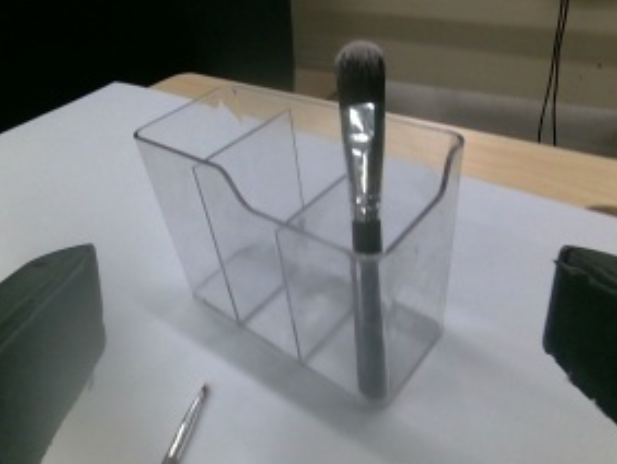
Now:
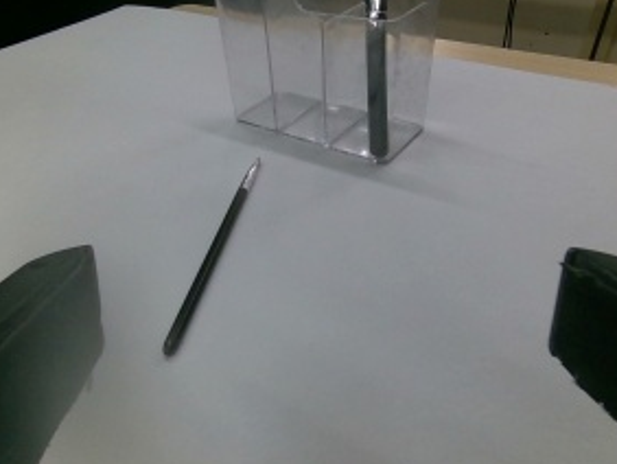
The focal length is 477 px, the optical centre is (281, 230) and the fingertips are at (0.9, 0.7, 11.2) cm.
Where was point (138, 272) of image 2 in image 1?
out of view
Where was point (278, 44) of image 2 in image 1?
[223, 226]
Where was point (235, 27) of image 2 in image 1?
[170, 201]
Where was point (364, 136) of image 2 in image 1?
[351, 361]
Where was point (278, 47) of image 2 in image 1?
[223, 228]
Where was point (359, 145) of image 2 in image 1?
[346, 368]
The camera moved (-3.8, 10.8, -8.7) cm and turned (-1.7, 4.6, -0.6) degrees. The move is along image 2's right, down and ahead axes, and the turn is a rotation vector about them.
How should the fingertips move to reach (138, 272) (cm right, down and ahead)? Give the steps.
In image 1: out of view, so can't triangulate
Depth by eye: about 23.5 cm
Right of the camera = (x - centre x) * depth / focal length = (138 - 281) * 23.5 / 477 = -7.0 cm
Down from the camera = (y - centre y) * depth / focal length = (272 - 230) * 23.5 / 477 = 2.1 cm
Offset = (right, down, depth) - fingertips = (-7.0, 2.1, 23.5) - (0.9, 0.7, 11.2) = (-7.9, 1.4, 12.3) cm
Between the fingers? no
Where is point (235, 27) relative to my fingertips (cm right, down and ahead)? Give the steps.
In image 1: (170, 201)
Lens distortion: small
With the camera's turn undone = (170, 201) rotated by (1.7, -4.6, 0.6) degrees = (129, 185)
Disparity in y = 185 - 27 = 158 px
Pixels from centre = 185 - 230 = -45 px
Depth = (focal length * move down - pixels from centre * move ahead) / disparity = (477 * 10.8 - (-45) * (-8.7)) / 158 = (5151.6 - 391.5) / 158 = 4760.1 / 158 = 30.1 cm
Right of the camera = (x - centre x) * depth / focal length = (235 - 281) * 30.1 / 477 = -2.9 cm
Down from the camera = (y - centre y) * depth / focal length = (27 - 230) * 30.1 / 477 = -12.8 cm
Offset = (right, down, depth) - fingertips = (-2.9, -12.8, 30.1) - (0.9, 0.7, 11.2) = (-3.8, -13.5, 18.9) cm
Between the fingers? no
